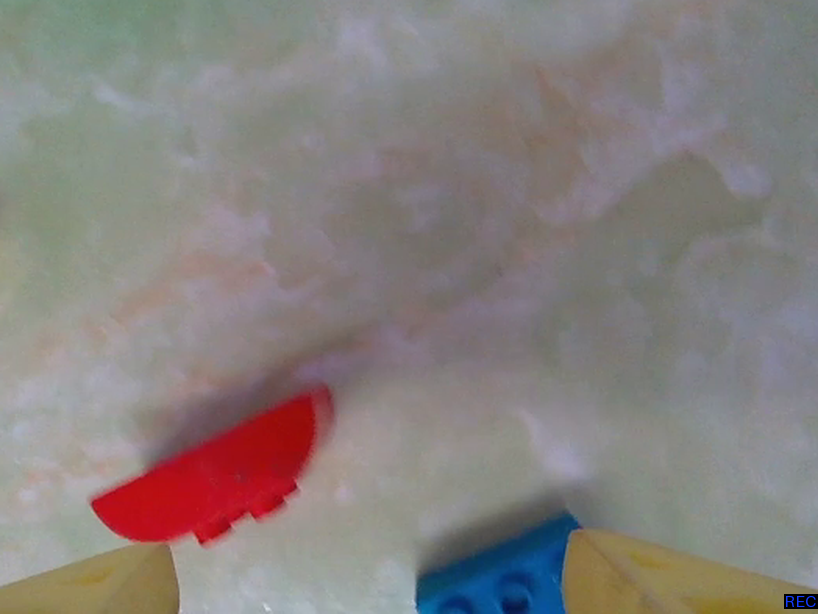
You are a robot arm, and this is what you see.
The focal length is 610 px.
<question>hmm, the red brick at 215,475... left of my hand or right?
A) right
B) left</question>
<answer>B</answer>
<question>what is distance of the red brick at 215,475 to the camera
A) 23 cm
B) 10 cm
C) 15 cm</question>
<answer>C</answer>
